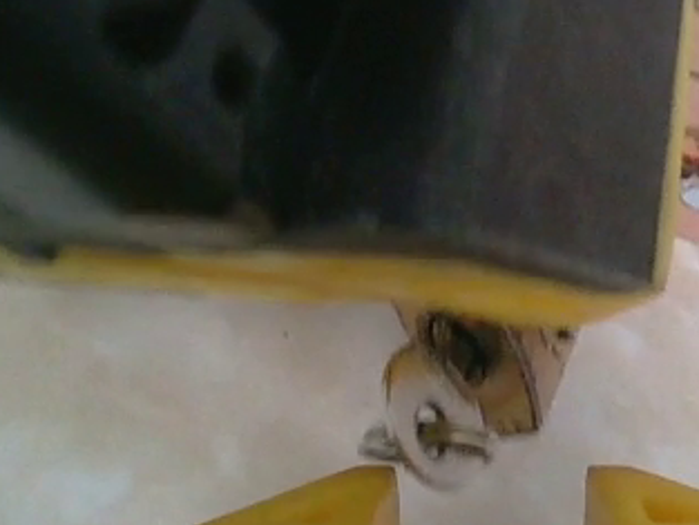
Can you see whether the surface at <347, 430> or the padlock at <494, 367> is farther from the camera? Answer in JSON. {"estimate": "surface at <347, 430>"}
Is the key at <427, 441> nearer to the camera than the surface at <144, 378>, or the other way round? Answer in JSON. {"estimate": "key at <427, 441>"}
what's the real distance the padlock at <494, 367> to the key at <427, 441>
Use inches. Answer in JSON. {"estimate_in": 0.5}
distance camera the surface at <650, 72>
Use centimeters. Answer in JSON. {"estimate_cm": 6.8}
